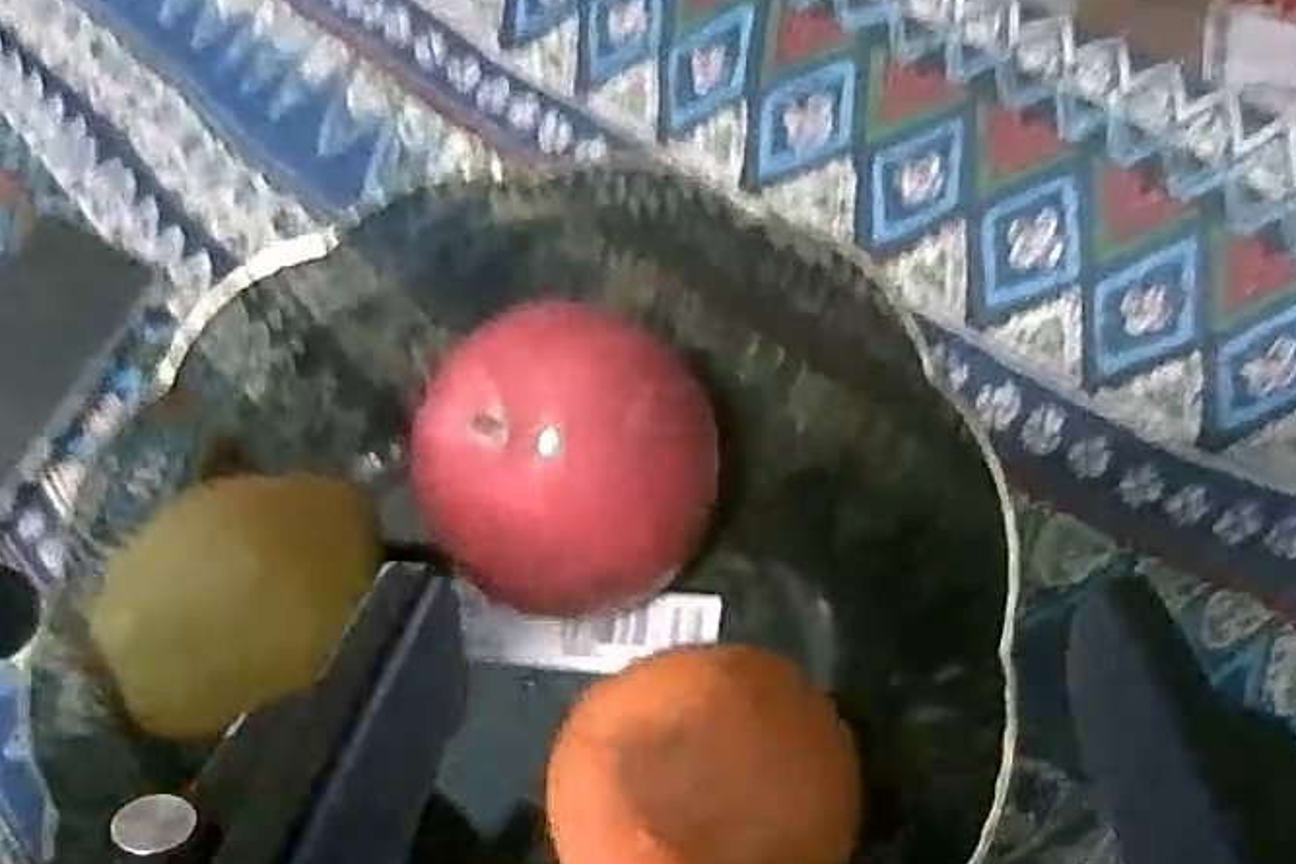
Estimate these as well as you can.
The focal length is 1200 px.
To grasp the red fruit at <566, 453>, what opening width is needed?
7.0 centimeters
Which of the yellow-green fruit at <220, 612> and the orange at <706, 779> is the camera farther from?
The yellow-green fruit
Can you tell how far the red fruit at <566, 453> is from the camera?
25.2 centimeters
